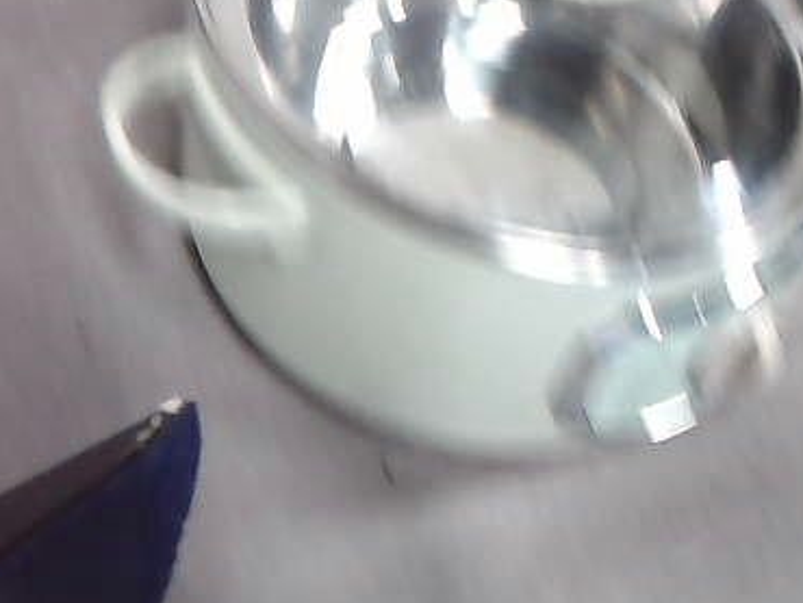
- the lid along-axis offset from the fingertips (centimetres): 34.8
- side offset from the gripper to the lid (centimetres; positive means left): 0.9
